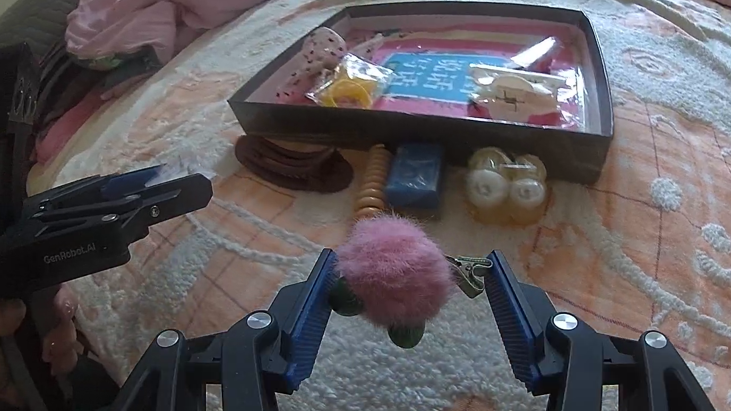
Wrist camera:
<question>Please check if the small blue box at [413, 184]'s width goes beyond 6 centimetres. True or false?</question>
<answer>False.</answer>
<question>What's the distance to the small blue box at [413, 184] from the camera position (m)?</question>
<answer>0.178 metres.</answer>
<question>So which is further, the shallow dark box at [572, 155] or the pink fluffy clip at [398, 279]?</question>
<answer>The shallow dark box.</answer>
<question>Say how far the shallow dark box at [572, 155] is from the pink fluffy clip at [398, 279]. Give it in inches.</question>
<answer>5.2 inches.</answer>
